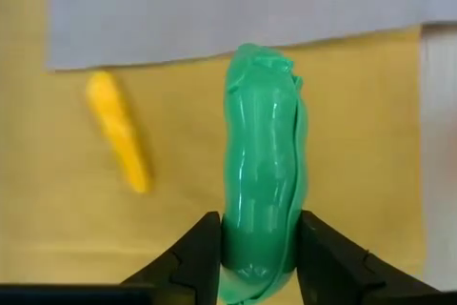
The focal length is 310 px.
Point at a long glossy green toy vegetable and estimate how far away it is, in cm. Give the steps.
Position in the image: (266, 177)
Edges: (225, 176), (306, 178)
Size in pixels = sqrt((306 - 225)^2 + (178 - 176)^2) = 81 px
Actual size: about 2.4 cm
Distance = focal length * actual size / size in pixels = 310 * 2.4 / 81 = 9.2 cm
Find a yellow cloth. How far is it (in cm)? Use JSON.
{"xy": [33, 214], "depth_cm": 16.8}
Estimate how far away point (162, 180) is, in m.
0.158
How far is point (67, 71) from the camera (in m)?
0.169
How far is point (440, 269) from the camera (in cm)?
13.7
